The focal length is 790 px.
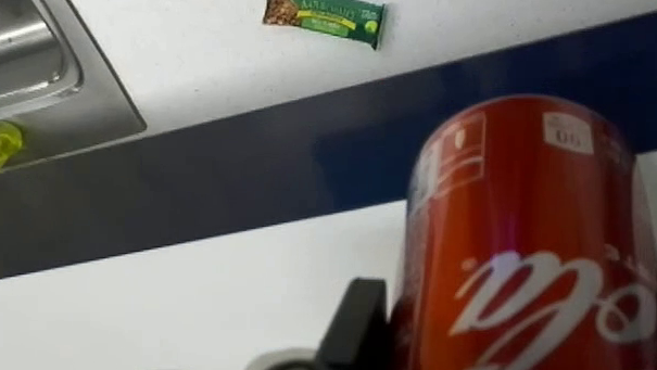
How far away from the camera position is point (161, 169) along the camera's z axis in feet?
0.96

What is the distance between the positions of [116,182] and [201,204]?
0.05 m

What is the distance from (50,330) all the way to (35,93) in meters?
0.83

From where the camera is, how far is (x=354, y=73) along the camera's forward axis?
3.124 feet

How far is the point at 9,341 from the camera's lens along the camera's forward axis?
0.29 metres

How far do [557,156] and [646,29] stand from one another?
0.362 feet

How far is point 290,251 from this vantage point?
0.24 meters

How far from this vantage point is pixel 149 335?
27.4 centimetres

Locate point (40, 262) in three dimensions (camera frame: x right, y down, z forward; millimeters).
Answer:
(-95, 26, 269)

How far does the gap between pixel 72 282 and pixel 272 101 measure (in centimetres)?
74.6

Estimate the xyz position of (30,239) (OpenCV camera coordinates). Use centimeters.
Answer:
(-10.4, 1.9, 28.5)

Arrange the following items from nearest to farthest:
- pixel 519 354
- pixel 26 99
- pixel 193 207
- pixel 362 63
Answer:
pixel 519 354
pixel 193 207
pixel 362 63
pixel 26 99

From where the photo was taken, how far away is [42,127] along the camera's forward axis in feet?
3.53

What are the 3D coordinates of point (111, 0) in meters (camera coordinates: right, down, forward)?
(-0.249, -0.212, 0.944)

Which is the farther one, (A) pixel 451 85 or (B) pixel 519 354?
(A) pixel 451 85

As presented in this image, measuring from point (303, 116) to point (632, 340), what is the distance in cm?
17.3

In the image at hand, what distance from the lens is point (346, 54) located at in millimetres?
938

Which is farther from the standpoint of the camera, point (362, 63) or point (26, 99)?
point (26, 99)

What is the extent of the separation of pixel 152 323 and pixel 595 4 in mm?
718

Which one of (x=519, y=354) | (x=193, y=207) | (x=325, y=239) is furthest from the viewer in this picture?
(x=193, y=207)

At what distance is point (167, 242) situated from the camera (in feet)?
0.82

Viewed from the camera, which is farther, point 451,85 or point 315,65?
point 315,65

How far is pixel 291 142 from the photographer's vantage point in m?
0.27
